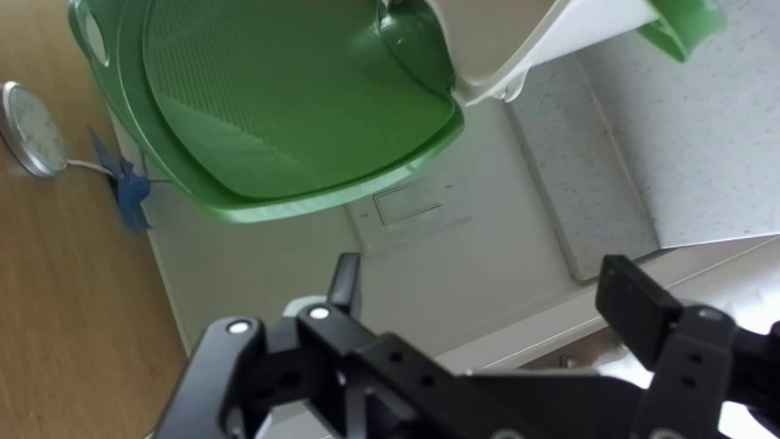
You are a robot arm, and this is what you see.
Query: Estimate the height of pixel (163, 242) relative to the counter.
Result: Approximately 487 mm.
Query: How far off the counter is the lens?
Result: Approximately 373 mm.
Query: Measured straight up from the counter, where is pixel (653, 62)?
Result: Approximately 0 mm.
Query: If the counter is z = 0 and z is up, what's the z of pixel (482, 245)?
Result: Approximately 192 mm.
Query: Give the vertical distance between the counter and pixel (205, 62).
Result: Approximately 390 mm.
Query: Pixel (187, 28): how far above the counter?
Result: Approximately 396 mm.
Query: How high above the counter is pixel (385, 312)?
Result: Approximately 312 mm.
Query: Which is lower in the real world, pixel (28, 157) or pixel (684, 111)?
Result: Pixel (684, 111).
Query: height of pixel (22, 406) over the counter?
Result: Approximately 495 mm.
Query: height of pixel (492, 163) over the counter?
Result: Approximately 145 mm.
